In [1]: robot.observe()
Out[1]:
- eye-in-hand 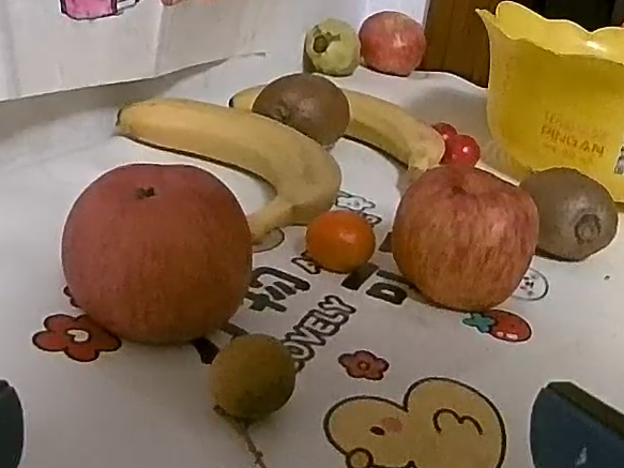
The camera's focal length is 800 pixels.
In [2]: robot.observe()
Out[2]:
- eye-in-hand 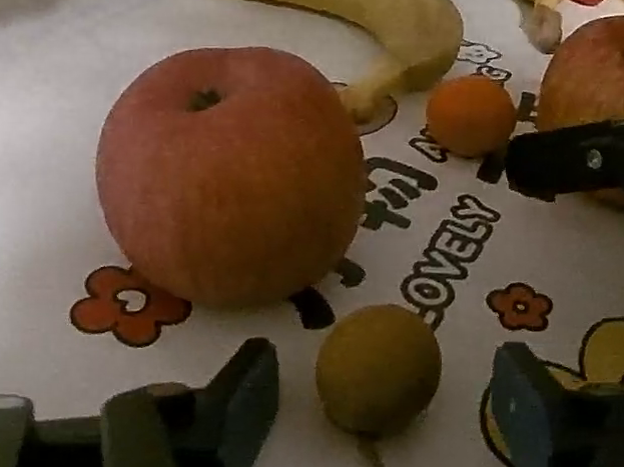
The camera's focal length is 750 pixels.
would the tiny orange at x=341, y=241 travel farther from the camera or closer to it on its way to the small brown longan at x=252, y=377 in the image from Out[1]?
closer
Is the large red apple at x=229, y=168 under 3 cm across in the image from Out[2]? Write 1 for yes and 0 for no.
0
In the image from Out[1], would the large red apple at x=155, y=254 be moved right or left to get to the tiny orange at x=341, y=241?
right
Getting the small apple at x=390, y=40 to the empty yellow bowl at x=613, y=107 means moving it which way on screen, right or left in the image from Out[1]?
right
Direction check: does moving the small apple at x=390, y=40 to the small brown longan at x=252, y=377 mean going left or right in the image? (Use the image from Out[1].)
left
